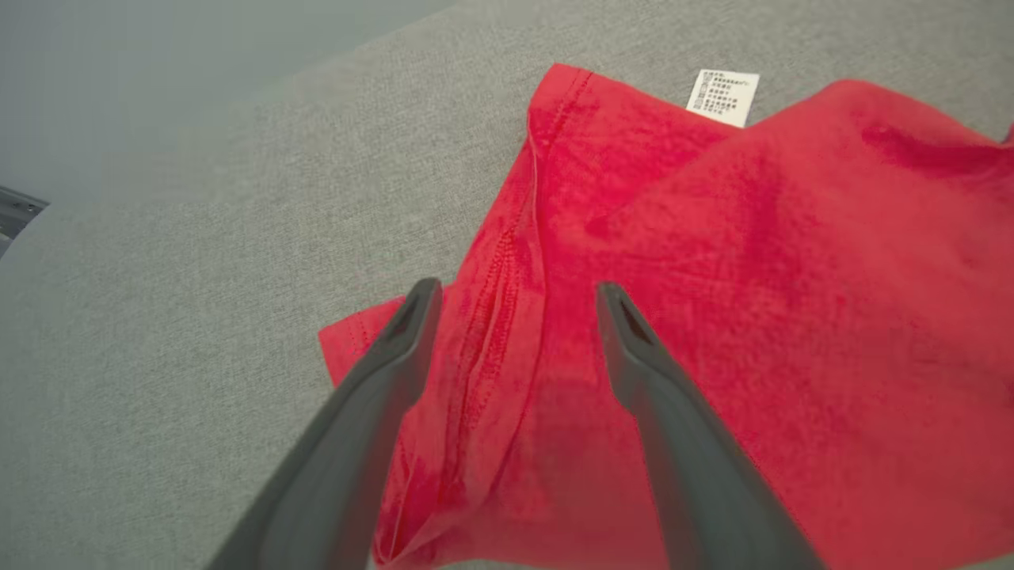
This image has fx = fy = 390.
1. If I push the red garment @ (801, 238) from its right side, will it move toward the centre or away from the centre of the photo?
Toward the centre.
2. Would lifting the red garment @ (801, 238) straight up in the picture leave it on the left side of the image?
No.
